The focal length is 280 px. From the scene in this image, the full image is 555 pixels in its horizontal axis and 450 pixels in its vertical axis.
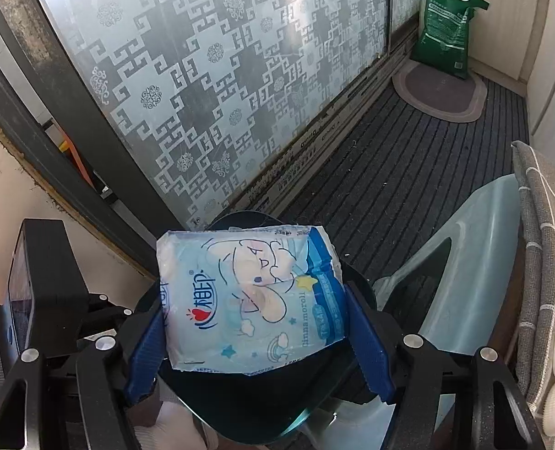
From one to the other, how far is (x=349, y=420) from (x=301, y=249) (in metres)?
0.162

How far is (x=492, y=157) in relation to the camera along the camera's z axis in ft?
2.225

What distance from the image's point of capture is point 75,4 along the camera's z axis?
0.144 metres

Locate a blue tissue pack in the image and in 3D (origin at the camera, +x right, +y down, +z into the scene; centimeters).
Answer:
[250,296], at (-0.9, 2.6, 9.8)

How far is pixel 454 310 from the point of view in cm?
14.0

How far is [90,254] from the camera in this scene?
269 mm

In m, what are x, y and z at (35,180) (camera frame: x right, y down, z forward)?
(-0.215, -0.037, 0.179)

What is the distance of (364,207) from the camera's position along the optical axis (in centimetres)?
65.3

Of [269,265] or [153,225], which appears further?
[153,225]

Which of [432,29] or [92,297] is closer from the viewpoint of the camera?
[92,297]

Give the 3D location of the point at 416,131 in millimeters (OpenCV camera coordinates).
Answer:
(436, -284, 764)

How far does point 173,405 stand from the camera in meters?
0.410

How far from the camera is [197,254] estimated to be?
0.102 m

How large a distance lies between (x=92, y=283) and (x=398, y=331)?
338 mm

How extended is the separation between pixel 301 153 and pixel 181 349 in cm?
58.7

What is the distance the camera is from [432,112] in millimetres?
803

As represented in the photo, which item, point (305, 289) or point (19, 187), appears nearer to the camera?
point (305, 289)

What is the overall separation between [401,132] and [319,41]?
41.8 centimetres
